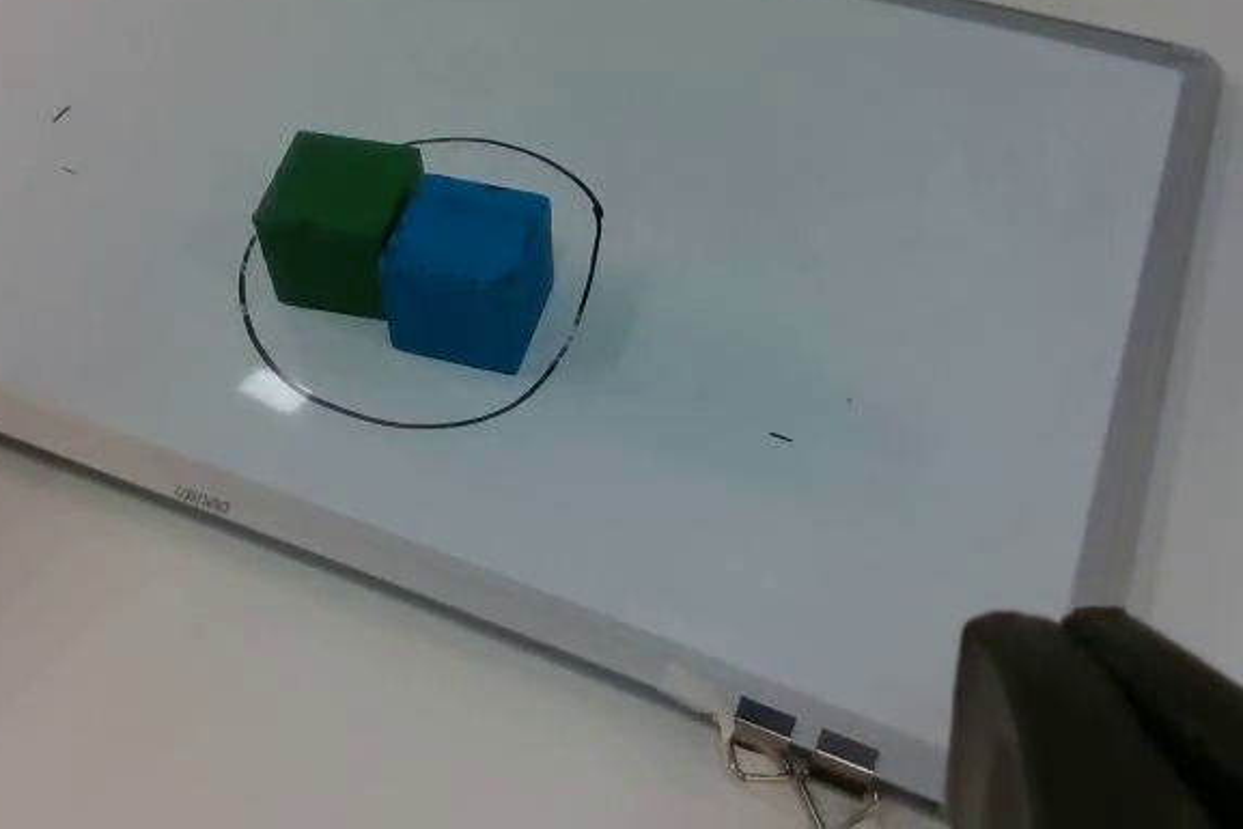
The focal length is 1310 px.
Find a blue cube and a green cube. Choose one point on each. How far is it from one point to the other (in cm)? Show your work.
Blue cube: pixel (470, 270), depth ≈ 45.5 cm
Green cube: pixel (337, 218), depth ≈ 47.3 cm
Offset across the image ≈ 5.3 cm
Depth offset = 47.3 − 45.5 = 1.8 cm
Total distance = √(offset across the image² + depth offset²) = √(5.3² + 1.8²) = 5.6 cm
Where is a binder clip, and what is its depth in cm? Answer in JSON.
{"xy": [802, 756], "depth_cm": 38.8}
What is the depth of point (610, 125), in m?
0.581
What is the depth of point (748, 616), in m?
0.422
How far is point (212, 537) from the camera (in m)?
0.452
